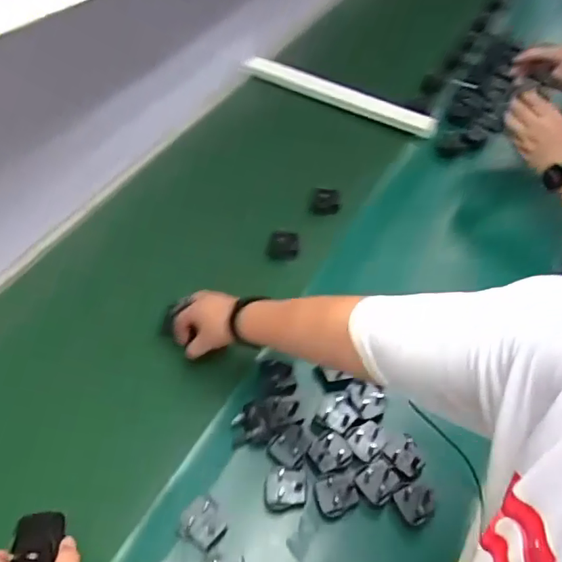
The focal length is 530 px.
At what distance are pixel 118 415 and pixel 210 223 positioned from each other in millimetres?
470

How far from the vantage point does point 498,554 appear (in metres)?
0.310

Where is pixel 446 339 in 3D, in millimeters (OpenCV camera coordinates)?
(130, 46, 418)

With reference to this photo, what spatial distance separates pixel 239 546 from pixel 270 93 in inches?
34.51

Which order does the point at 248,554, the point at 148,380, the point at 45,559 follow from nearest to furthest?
the point at 45,559, the point at 248,554, the point at 148,380

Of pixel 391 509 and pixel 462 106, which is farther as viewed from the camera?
pixel 462 106

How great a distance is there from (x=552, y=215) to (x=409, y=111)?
0.345 metres

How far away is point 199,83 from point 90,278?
467 mm

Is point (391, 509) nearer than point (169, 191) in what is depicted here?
Yes

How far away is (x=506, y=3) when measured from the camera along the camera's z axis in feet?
4.493

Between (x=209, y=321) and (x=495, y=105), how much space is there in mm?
742

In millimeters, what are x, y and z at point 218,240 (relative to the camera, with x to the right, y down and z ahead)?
(-137, -88, 1164)

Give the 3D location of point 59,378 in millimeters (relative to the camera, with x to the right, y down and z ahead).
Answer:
(-322, 141, 775)

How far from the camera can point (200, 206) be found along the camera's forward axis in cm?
109.9

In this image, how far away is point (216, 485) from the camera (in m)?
0.634

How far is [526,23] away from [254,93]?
29.45 inches

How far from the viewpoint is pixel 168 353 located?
0.799 m

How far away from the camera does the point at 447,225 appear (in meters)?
1.055

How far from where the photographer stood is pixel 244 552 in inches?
24.04

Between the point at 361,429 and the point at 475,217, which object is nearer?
the point at 361,429

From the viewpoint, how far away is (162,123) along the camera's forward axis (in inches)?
43.88

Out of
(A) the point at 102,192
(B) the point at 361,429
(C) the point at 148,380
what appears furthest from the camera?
(A) the point at 102,192

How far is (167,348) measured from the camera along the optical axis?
79.8 centimetres
